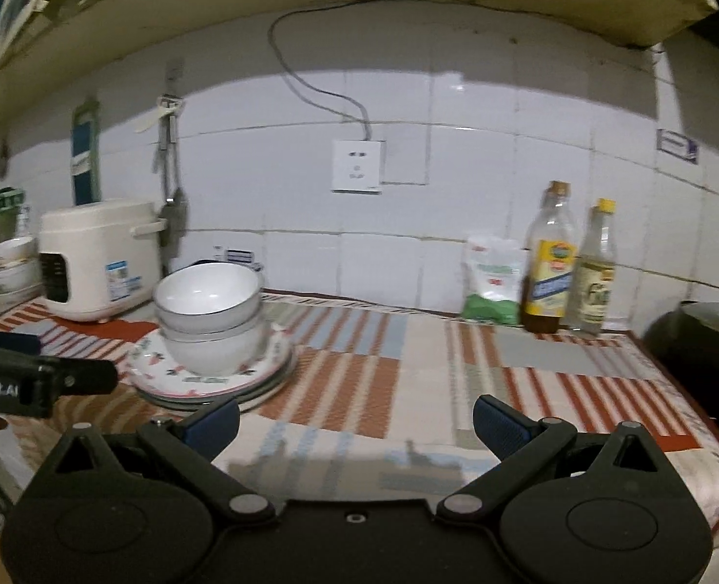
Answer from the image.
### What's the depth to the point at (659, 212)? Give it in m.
0.523

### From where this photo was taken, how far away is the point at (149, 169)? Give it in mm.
691

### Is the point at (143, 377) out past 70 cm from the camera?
No.

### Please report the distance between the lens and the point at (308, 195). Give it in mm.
655

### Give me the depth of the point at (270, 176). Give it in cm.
65.5

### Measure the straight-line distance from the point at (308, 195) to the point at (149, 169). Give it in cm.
39.3

